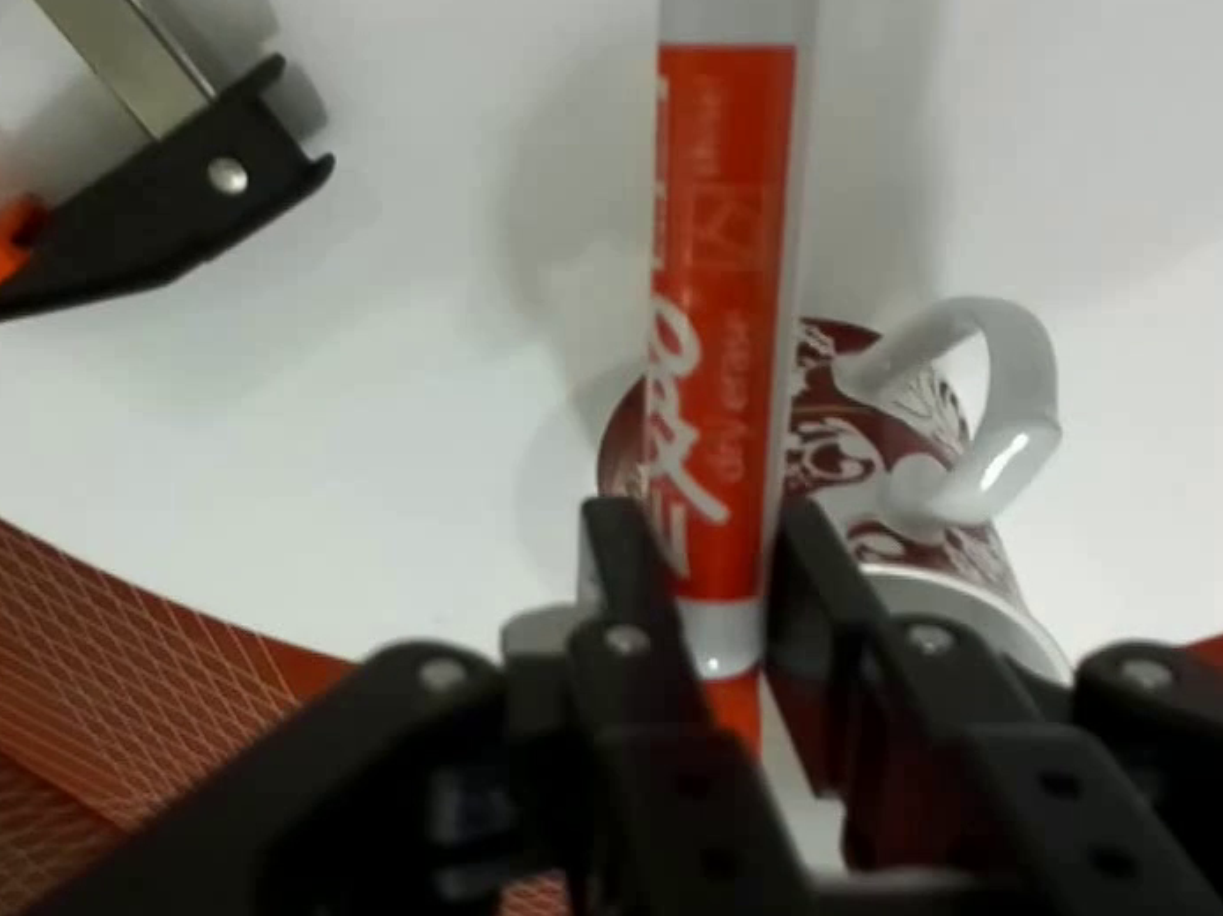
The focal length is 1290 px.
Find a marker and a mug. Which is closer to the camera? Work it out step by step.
Marker: pixel (730, 316), depth ≈ 14.5 cm
Mug: pixel (836, 451), depth ≈ 25.1 cm
Depths: 14.5 < 25.1
Closer to the camera: marker
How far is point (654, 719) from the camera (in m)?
0.113
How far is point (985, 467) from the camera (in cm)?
21.9
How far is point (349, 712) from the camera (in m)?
0.114
